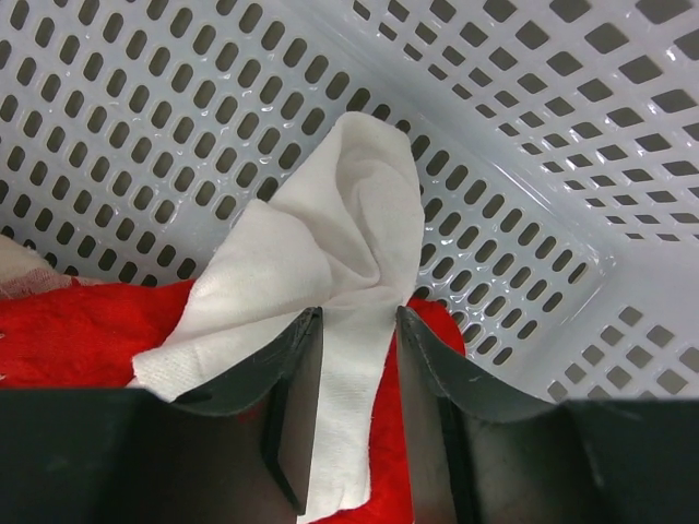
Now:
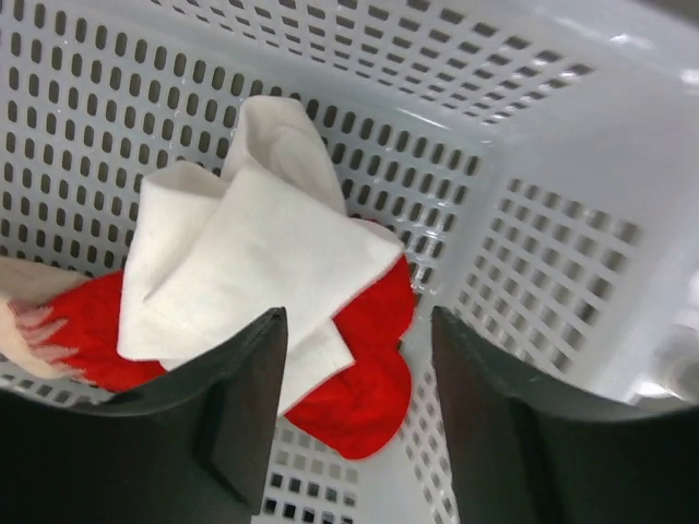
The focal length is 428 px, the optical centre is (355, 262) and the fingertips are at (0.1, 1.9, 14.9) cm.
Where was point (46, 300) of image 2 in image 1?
out of view
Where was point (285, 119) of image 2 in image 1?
[387, 154]
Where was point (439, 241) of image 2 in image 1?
[507, 345]
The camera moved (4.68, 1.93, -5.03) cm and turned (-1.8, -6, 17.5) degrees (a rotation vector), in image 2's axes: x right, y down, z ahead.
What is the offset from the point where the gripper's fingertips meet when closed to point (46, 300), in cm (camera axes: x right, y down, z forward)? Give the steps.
Same point in image 1: out of view, so can't triangulate
Depth ≈ 19.4 cm
Right of the camera ≈ -14.2 cm
Down from the camera ≈ 1.7 cm
Offset = (right, down, depth) - fingertips = (-14.2, 1.7, 19.4) - (0.1, 1.9, 14.9) = (-14.3, -0.2, 4.5) cm
Is that point where the fingertips would close? no
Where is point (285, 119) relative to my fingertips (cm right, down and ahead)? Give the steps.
Same point in image 1: (387, 154)
Lens distortion: small
Without the rotation = (387, 154) rotated by (1.8, 6, -17.5) degrees = (395, 127)
Parallax in x = 395 - 285 = 110 px
Pixels from centre = 395 - 355 = 40 px
Depth = (focal length · move right - pixels from centre · move ahead) / parallax = (428 · 4.68 - 40 · (-5.03)) / 110 = (2003.04 - (-201.2)) / 110 = 2204.24 / 110 = 20.0 cm
Right of the camera = (x - centre x) · depth / focal length = (285 - 355) · 20.0 / 428 = -3.3 cm
Down from the camera = (y - centre y) · depth / focal length = (119 - 262) · 20.0 / 428 = -6.7 cm
Offset = (right, down, depth) - fingertips = (-3.3, -6.7, 20.0) - (0.1, 1.9, 14.9) = (-3.4, -8.6, 5.1) cm
Is that point where the fingertips would close? no
